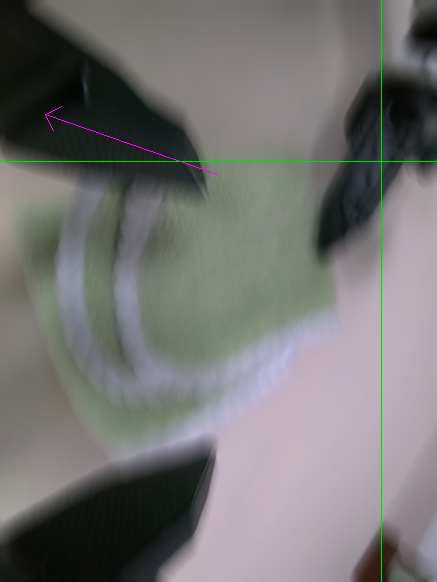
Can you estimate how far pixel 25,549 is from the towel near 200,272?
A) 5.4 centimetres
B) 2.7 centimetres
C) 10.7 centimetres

C) 10.7 centimetres

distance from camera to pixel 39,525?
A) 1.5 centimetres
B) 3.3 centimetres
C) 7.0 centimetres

C) 7.0 centimetres

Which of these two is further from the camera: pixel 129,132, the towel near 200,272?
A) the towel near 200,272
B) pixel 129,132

A) the towel near 200,272

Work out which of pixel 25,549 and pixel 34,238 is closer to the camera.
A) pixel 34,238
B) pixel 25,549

B) pixel 25,549

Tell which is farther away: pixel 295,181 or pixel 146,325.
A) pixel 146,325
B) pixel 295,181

B) pixel 295,181

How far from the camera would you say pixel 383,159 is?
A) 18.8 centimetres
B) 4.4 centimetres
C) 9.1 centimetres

A) 18.8 centimetres

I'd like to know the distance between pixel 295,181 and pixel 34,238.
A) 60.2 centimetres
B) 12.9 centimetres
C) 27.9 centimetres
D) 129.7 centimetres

B) 12.9 centimetres

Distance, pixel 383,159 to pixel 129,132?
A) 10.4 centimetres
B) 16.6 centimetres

B) 16.6 centimetres

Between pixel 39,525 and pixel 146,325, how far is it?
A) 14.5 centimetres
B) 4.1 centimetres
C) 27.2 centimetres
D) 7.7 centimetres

D) 7.7 centimetres

